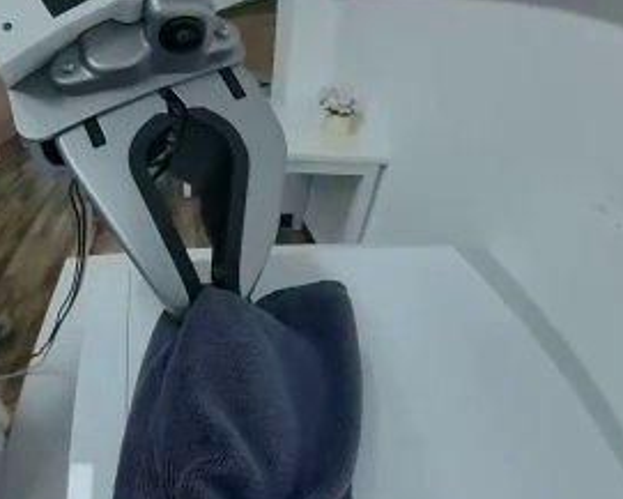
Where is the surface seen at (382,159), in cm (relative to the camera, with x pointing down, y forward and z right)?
(-32.7, 133.5, 26.2)

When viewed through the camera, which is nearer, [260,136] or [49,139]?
[49,139]

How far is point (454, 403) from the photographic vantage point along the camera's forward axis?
181mm

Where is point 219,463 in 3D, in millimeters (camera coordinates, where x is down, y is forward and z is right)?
(69, 96, -28)

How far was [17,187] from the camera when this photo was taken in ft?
7.762

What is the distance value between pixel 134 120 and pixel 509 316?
272mm

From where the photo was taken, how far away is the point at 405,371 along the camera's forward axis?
0.635 feet

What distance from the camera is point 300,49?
1767mm

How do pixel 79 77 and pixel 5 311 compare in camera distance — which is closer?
pixel 79 77

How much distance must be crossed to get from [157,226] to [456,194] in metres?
1.000

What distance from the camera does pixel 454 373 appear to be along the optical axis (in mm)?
199

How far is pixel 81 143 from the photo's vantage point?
0.127 m

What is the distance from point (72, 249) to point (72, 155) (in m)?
2.046

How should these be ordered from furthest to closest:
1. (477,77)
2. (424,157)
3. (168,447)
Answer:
1. (424,157)
2. (477,77)
3. (168,447)

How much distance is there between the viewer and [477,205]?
93.7 centimetres

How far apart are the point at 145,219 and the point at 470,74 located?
1050 millimetres

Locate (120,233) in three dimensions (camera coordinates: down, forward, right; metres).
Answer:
(-0.010, 0.135, -0.079)

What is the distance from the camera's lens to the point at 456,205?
1014mm

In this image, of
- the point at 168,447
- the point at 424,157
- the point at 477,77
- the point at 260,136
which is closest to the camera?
the point at 168,447

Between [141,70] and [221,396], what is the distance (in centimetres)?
13.4

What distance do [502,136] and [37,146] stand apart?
958 millimetres

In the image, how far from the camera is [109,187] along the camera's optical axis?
133 mm

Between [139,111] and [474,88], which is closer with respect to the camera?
[139,111]
